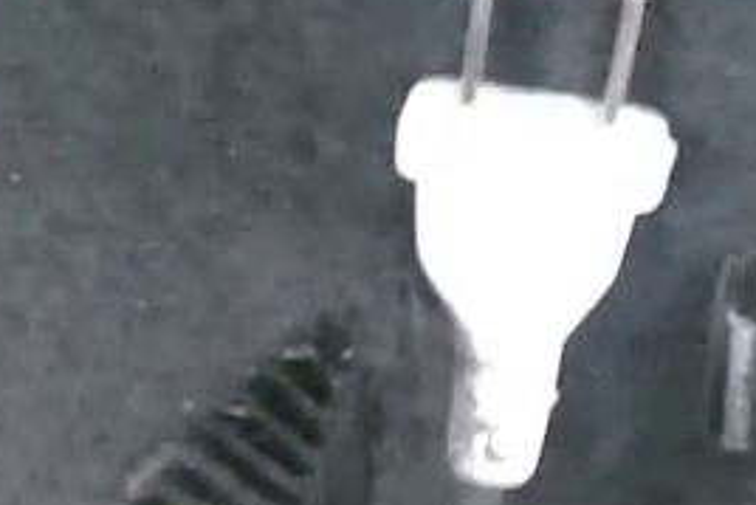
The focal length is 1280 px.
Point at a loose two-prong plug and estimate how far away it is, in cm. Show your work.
Pixel: (526, 201)
Opposite edges: (396, 157), (620, 264)
Size in pixels = √((620 − 396)² + (264 − 157)²) = 248 px
Actual size ≈ 2.3 cm
Distance from the camera = focal length × actual size ÷ size in pixels = 1280 × 2.3 ÷ 248 = 11.9 cm
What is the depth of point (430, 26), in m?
0.118
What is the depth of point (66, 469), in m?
0.153
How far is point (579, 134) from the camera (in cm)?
11.5
